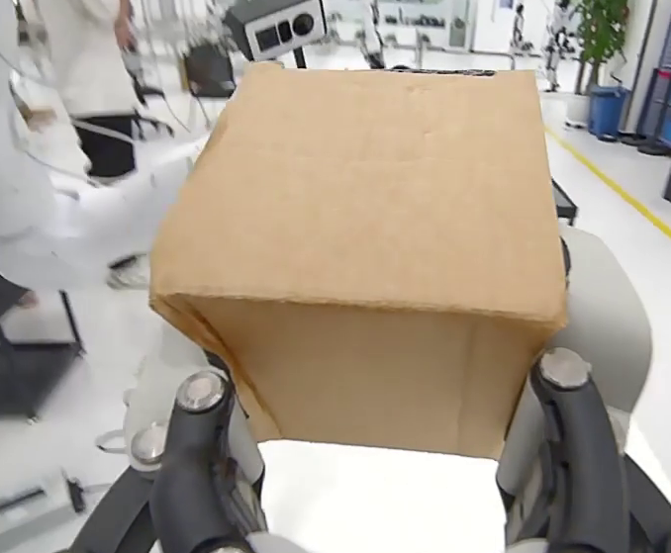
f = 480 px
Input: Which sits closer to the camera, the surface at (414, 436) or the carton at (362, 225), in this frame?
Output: the carton at (362, 225)
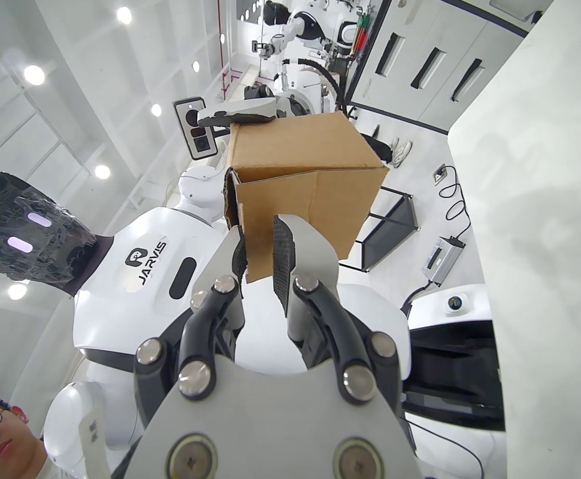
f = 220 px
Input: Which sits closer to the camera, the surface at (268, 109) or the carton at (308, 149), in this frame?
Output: the carton at (308, 149)
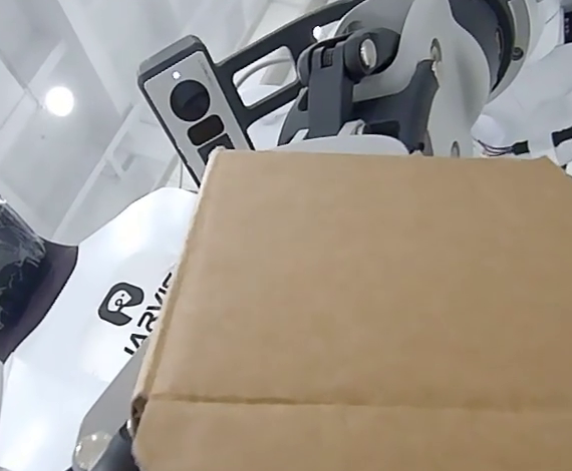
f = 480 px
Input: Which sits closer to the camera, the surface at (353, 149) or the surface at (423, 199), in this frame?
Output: the surface at (423, 199)
